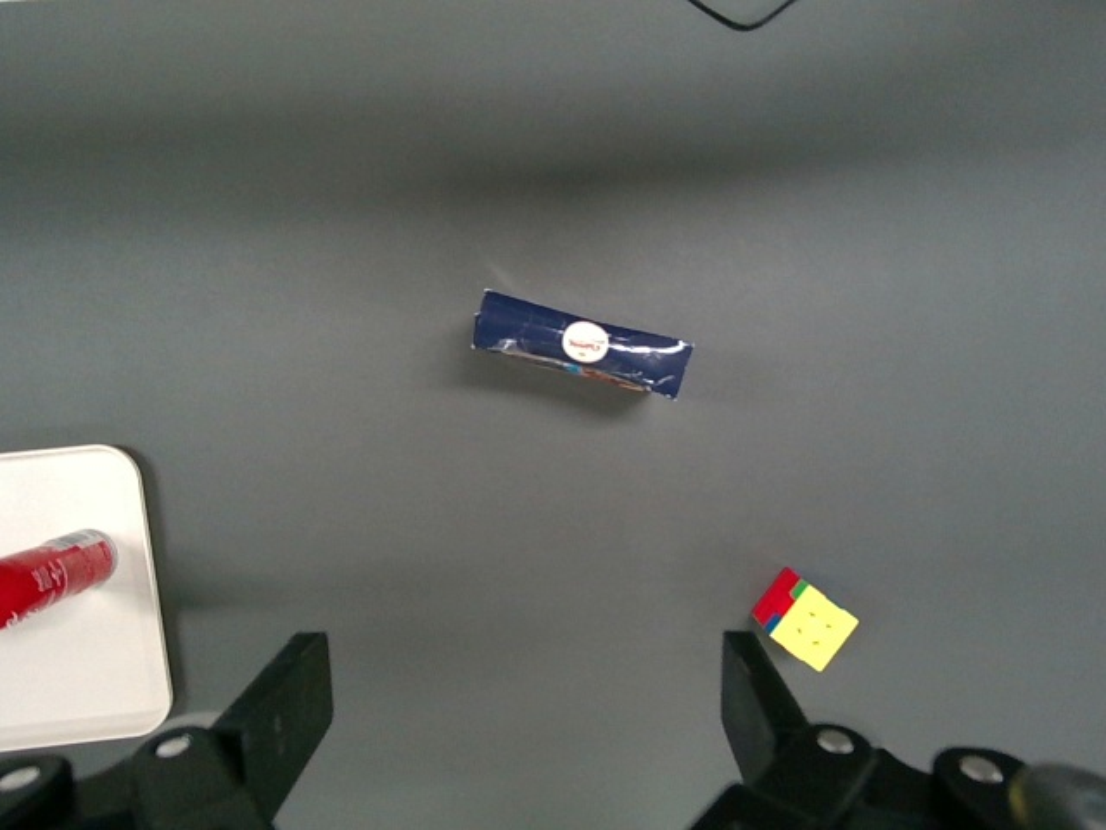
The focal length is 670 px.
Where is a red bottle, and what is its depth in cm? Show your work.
Pixel: (52, 571)
Endpoints: (38, 547), (62, 597)
Apparent size = sqrt((62 - 38)**2 + (597 - 547)**2) = 55 px
Actual size ~ 4.3 cm
Depth = focal length * actual size / apparent size = 670 * 4.3 / 55 = 52.4 cm
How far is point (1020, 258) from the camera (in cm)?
60.3
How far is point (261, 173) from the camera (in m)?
0.575
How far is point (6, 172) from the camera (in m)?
0.568
